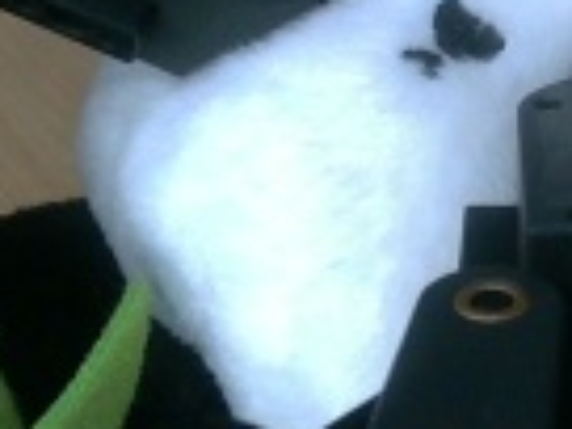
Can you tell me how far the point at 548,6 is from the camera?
0.094 meters

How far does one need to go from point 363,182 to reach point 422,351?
0.110 ft

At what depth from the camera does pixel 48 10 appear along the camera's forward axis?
0.400 ft

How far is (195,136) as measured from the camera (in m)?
0.116

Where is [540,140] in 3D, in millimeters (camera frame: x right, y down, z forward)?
(23, -7, 82)

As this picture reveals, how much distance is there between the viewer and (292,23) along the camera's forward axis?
116mm

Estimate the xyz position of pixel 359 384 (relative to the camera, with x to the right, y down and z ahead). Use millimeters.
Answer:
(7, 16, 91)

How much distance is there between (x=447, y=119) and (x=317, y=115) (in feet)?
0.066

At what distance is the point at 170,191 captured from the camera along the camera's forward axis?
0.116m

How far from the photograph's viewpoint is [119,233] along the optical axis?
0.123 meters

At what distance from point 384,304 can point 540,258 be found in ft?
0.080

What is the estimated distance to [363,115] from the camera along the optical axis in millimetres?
104

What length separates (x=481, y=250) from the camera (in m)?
0.081

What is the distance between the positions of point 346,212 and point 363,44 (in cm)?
2.6

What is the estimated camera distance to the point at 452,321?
2.52 inches

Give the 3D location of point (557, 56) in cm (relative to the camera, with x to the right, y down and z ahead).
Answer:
(2.9, -1.7, 9.4)
